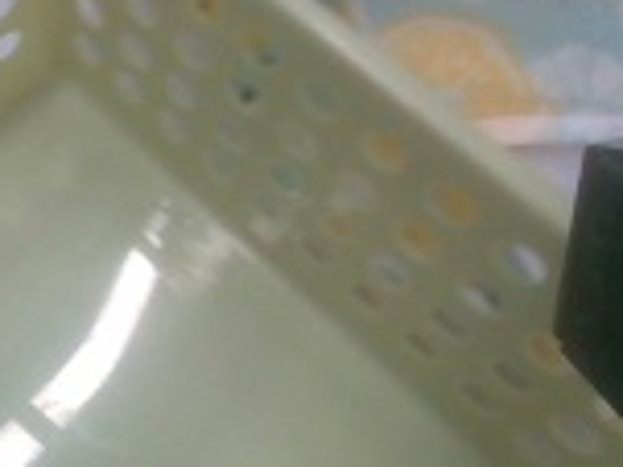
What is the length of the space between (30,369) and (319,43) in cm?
10.4

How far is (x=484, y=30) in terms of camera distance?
27.6 centimetres

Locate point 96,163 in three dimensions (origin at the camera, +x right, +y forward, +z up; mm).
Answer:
(-55, 227, 18)

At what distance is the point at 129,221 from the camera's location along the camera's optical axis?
0.735ft

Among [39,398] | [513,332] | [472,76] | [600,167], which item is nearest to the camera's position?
[600,167]

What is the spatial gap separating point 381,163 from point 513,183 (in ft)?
0.08

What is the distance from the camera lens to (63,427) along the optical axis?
0.666 ft

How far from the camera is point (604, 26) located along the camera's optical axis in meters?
0.28

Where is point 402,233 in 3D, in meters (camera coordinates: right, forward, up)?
(0.016, 0.182, 0.000)

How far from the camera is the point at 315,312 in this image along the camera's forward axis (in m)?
0.23

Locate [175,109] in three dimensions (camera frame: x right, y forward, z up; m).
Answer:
(-0.032, 0.208, 0.029)

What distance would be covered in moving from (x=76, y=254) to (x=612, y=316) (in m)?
0.15

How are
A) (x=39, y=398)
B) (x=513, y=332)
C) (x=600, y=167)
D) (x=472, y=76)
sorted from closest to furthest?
(x=600, y=167), (x=513, y=332), (x=39, y=398), (x=472, y=76)

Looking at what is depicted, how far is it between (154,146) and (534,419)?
10.4cm

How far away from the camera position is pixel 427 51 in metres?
0.27

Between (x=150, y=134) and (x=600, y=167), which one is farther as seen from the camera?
(x=150, y=134)

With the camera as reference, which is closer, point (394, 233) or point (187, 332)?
point (394, 233)

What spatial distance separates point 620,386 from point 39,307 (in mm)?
148

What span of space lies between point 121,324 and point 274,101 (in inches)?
2.78

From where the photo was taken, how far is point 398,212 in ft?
0.59

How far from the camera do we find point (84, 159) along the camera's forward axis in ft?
0.74

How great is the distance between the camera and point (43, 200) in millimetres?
220

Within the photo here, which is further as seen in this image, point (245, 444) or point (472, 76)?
point (472, 76)
